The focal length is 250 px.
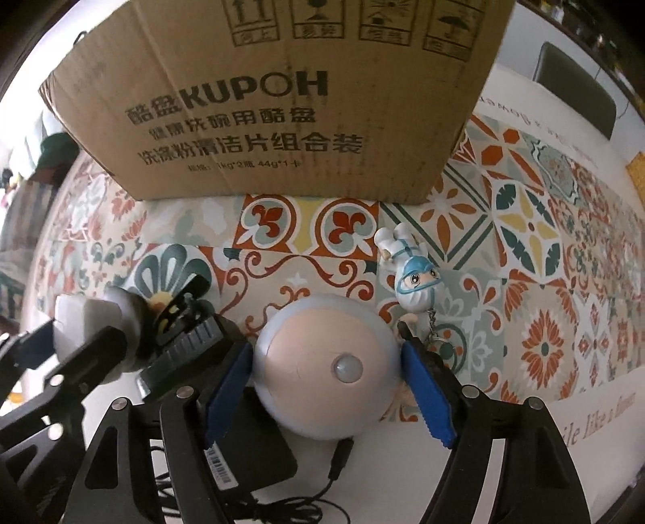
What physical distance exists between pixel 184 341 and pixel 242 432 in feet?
0.175

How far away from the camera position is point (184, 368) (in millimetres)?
104

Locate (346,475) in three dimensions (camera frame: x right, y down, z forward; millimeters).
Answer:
(12, 114, 109)

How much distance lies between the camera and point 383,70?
63 millimetres

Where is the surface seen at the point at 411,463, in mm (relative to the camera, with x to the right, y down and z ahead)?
(50, 109, 110)

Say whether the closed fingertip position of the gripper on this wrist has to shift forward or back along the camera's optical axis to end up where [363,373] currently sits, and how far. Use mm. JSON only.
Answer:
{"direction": "back", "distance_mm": 34}

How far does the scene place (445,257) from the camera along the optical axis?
0.477 ft

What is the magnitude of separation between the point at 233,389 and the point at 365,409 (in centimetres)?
5.5

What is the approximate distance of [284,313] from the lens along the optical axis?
0.109 meters

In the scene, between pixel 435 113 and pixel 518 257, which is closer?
pixel 435 113

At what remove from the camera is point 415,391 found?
3.50 inches

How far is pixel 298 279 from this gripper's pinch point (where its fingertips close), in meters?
0.042

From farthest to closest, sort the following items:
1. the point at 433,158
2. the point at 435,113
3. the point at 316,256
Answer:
the point at 316,256 → the point at 433,158 → the point at 435,113

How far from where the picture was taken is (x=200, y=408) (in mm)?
64

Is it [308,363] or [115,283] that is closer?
[308,363]

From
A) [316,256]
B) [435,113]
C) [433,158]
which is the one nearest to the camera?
[435,113]

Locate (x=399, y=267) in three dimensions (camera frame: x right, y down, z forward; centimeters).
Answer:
(3.8, -0.5, 12.6)

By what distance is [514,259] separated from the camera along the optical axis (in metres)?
0.144

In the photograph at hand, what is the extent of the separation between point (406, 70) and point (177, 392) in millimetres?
136

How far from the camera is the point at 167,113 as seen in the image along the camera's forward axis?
79 mm

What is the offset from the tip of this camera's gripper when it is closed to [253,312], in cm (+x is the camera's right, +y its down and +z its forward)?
(-4.3, -1.7, 0.9)

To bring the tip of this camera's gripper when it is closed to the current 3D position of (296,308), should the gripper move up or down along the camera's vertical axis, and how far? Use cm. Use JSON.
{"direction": "up", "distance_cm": 2.3}

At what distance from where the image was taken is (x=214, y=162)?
0.119 metres

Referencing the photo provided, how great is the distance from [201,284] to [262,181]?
0.239 feet

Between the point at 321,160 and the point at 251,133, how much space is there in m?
0.039

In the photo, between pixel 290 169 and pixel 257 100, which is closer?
pixel 257 100

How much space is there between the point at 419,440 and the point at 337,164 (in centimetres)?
16.1
